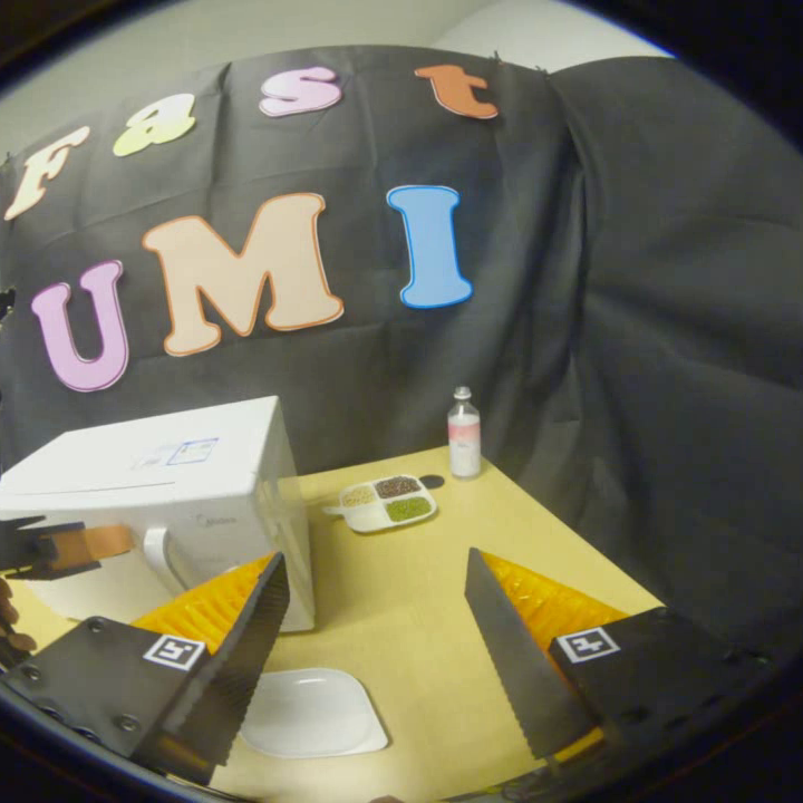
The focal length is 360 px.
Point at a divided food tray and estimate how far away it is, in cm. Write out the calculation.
Pixel: (385, 503)
Endpoints: (337, 515), (430, 493)
Size in pixels = sqrt((430 - 337)^2 + (515 - 493)^2) = 96 px
Actual size: about 17.5 cm
Distance = focal length * actual size / size in pixels = 360 * 17.5 / 96 = 65.6 cm
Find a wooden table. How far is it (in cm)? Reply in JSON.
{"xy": [428, 602], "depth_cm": 40.0}
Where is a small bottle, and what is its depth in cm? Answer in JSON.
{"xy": [464, 432], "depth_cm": 66.0}
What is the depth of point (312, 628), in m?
0.375
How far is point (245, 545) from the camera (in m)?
0.290
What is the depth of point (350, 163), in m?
0.570
